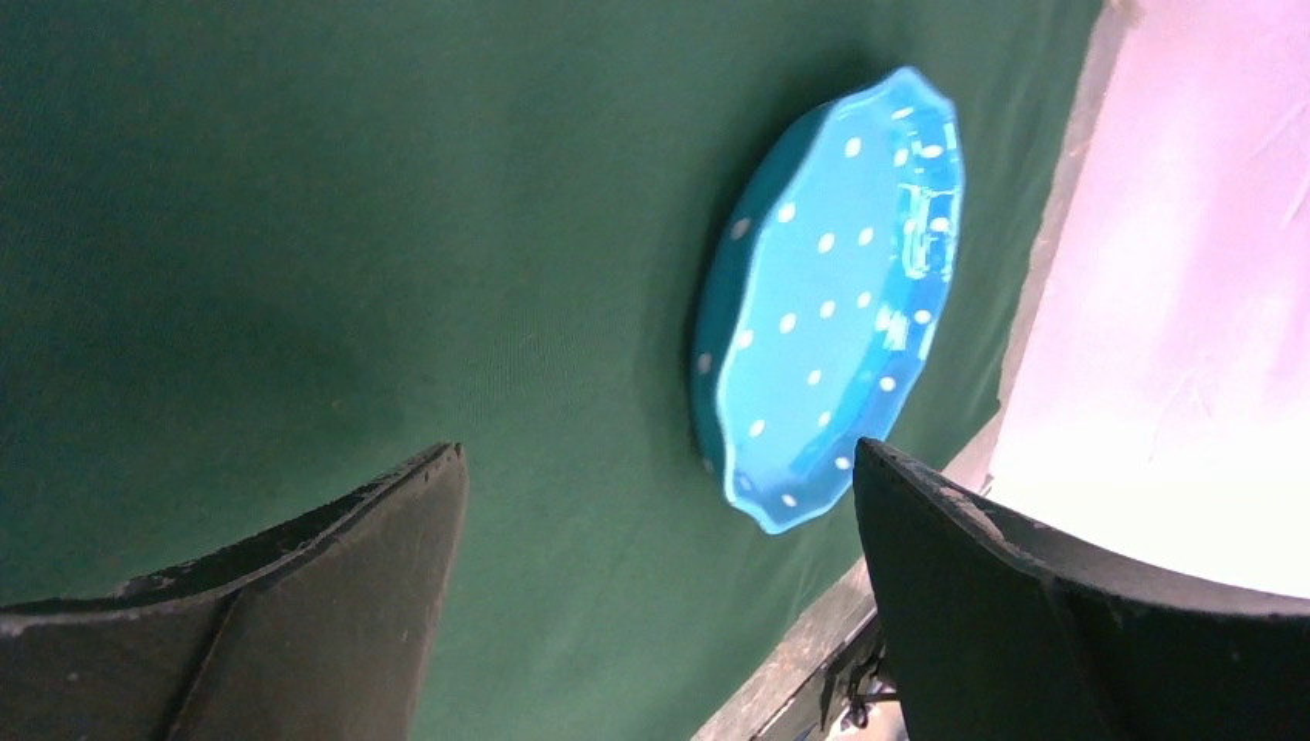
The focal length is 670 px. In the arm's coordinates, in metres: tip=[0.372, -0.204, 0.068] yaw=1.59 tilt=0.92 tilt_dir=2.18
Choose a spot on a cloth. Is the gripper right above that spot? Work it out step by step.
Cloth: pixel (366, 207)
Where the gripper would land: (514, 387)
Offset right in the picture: about -0.032 m
Offset up in the picture: about 0.053 m
Picture right, in the arm's axes = (cos(yaw), sin(yaw)) = (cos(1.59), sin(1.59)) = (-0.019, 1.000)
Picture up, in the arm's axes = (-sin(yaw), cos(yaw)) = (-1.000, -0.019)
Move = offset right * picture right + offset up * picture up = -0.032 * (-0.019, 1.000) + 0.053 * (-1.000, -0.019) = (-0.052, -0.033) m
Goal = tip + move = (0.372, -0.204) + (-0.052, -0.033) = (0.320, -0.237) m
Distance to move = sqrt((-0.052)^2 + (-0.033)^2) = 0.062 m
Lined up (within 0.02 m)? 0.062 >= 0.02, so no
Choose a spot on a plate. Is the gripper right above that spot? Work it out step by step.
Plate: pixel (825, 292)
Where the gripper would land: (514, 387)
Offset right in the picture: about 0.156 m
Offset up in the picture: about -0.008 m (as if seen from straight overhead; perspective puts the point's pixel above the landing spot)
Picture right, in the arm's axes = (cos(yaw), sin(yaw)) = (cos(1.59), sin(1.59)) = (-0.019, 1.000)
Picture up, in the arm's axes = (-sin(yaw), cos(yaw)) = (-1.000, -0.019)
Move = offset right * picture right + offset up * picture up = 0.156 * (-0.019, 1.000) + (-0.008) * (-1.000, -0.019) = (0.005, 0.156) m
Goal = tip + move = (0.372, -0.204) + (0.005, 0.156) = (0.377, -0.048) m
Distance to move = sqrt(0.005^2 + 0.156^2) = 0.156 m
Lined up (within 0.02 m)? 0.156 >= 0.02, so no
